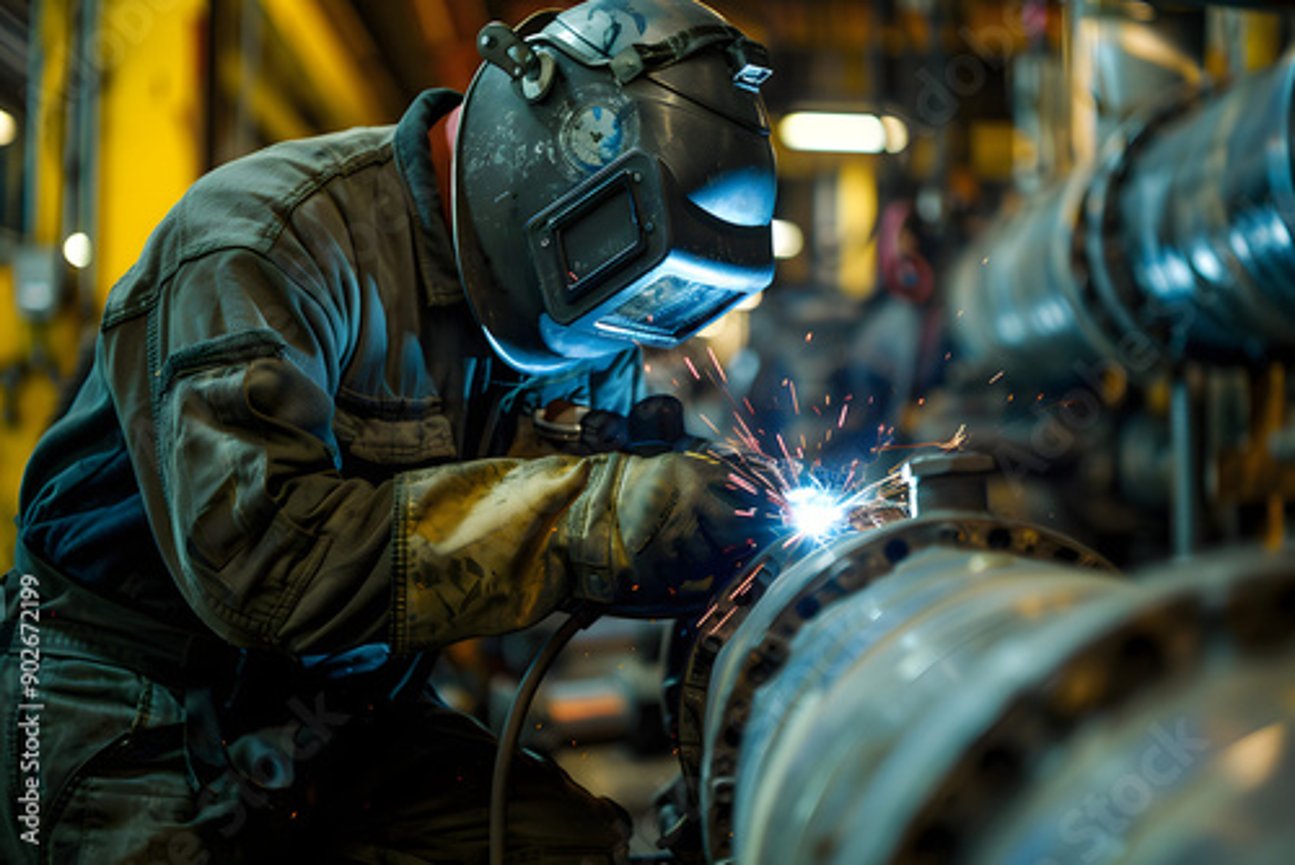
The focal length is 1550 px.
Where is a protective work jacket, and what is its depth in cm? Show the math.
Position in the image: (309, 423)
Edges: (60, 620), (459, 288)
Size in pixels = √((459 − 60)² + (620 − 288)²) = 519 px
Physical size ≈ 47.4 cm
Depth = focal length × physical size / size in pixels = 1550 × 47.4 / 519 = 141.6 cm
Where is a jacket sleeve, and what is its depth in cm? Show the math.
Position in the image: (293, 485)
Edges: (107, 335), (521, 625)
Size in pixels = √((521 − 107)² + (625 − 335)²) = 505 px
Physical size ≈ 44.0 cm
Depth = focal length × physical size / size in pixels = 1550 × 44.0 / 505 = 135.0 cm
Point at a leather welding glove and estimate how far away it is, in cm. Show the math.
Position in the image: (661, 532)
Edges: (552, 552), (767, 503)
Size in pixels = √((767 − 552)² + (552 − 503)²) = 221 px
Physical size ≈ 19.2 cm
Depth = focal length × physical size / size in pixels = 1550 × 19.2 / 221 = 134.7 cm
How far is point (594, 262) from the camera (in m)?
1.496
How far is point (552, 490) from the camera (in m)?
1.372
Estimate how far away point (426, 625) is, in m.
1.343
